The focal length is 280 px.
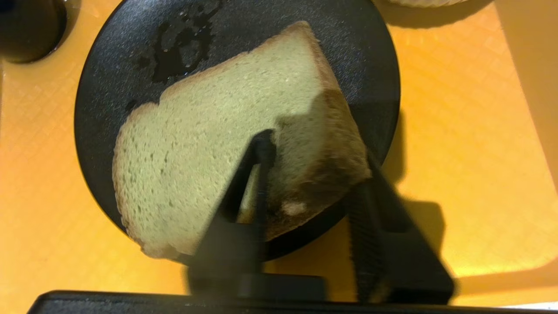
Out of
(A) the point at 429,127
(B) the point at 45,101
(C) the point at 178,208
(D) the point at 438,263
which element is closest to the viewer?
(D) the point at 438,263

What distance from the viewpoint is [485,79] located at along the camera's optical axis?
6.37 inches

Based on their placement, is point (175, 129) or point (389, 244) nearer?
point (389, 244)

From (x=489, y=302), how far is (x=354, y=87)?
0.125 m

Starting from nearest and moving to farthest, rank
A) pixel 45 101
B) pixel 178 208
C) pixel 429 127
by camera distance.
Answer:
1. pixel 178 208
2. pixel 429 127
3. pixel 45 101

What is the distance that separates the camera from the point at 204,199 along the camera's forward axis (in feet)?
0.434

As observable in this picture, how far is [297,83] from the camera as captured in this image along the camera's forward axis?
0.129 m

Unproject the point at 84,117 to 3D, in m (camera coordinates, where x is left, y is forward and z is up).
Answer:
(0.124, 0.177, 0.025)

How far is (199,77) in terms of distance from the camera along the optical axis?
0.503 feet

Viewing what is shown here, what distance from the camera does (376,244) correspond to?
7.8cm

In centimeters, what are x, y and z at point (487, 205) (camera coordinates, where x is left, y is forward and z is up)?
(-11.3, 15.1, -2.6)

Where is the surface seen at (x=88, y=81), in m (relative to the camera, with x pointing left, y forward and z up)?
(0.123, 0.179, 0.048)

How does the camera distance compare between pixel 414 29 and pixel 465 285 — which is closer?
pixel 465 285

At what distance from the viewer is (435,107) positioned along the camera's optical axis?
0.163m

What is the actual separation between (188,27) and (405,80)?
140 millimetres

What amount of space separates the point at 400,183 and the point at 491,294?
67 millimetres

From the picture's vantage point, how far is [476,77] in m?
0.163

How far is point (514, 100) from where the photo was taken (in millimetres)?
157

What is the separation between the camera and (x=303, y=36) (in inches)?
5.56

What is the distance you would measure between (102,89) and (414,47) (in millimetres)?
197

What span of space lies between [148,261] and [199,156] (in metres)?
0.085

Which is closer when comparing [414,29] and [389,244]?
[389,244]

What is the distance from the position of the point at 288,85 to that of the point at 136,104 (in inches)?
4.11
